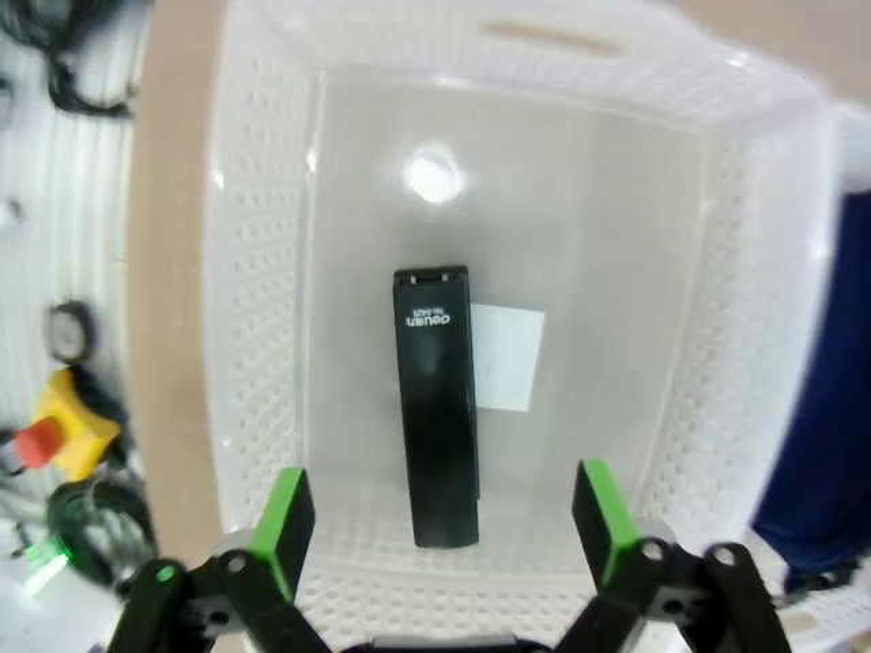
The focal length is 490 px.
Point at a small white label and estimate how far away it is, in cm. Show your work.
Position in the image: (508, 357)
Edges: (496, 408), (508, 308)
Apparent span = √((508 - 496)² + (408 - 308)²) = 101 px
True span ≈ 4.9 cm
Depth = focal length × true span / apparent span = 490 × 4.9 / 101 = 23.8 cm
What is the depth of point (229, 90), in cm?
13.4
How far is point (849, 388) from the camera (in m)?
0.19
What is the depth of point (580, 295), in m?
0.22
